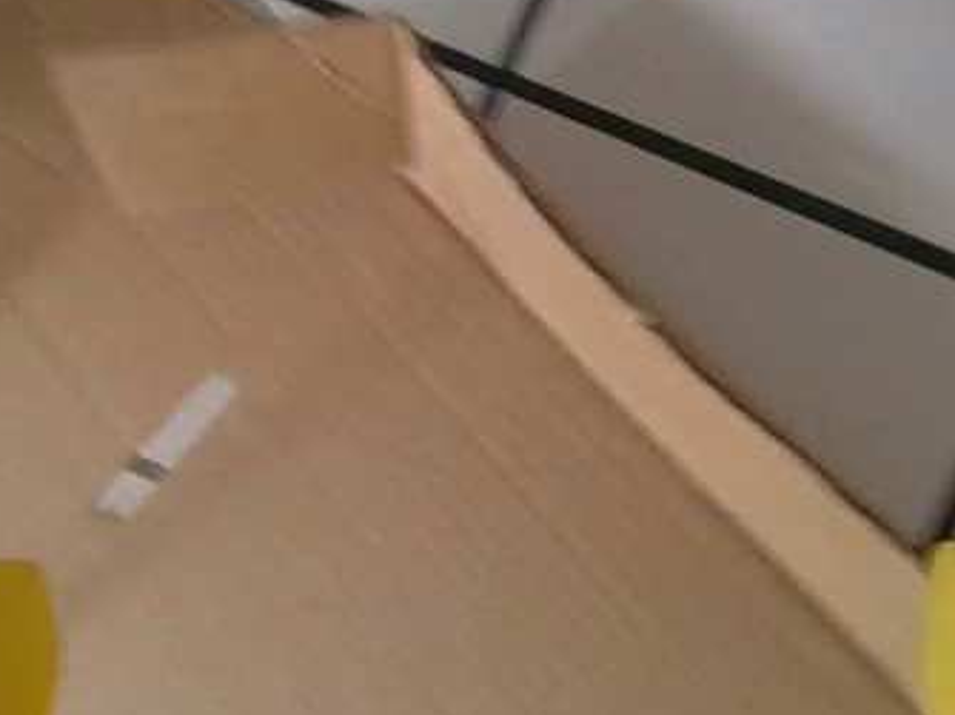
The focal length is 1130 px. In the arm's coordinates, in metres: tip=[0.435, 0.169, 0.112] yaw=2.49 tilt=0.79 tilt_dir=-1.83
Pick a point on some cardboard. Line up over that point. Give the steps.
Cardboard: pixel (440, 582)
Spot straight below the gripper: (700, 545)
Gap right in the image ≈ -0.047 m
Gap up in the image ≈ -0.007 m
Image right, in the arm's axes = (cos(yaw), sin(yaw)) = (cos(2.49), sin(2.49)) = (-0.795, 0.606)
Image up, in the arm's axes = (-sin(yaw), cos(yaw)) = (-0.606, -0.795)
Move = gap right × image right + gap up × image up = -0.047 × (-0.795, 0.606) + (-0.007) × (-0.606, -0.795) = (0.042, -0.023) m
New position = tip + move = (0.435, 0.169) + (0.042, -0.023) = (0.477, 0.146) m
Length of the move = √(0.042² + (-0.023)²) = 0.048 m
Lined up before the move (within 0.02 m)? 0.048 ≥ 0.02, so no
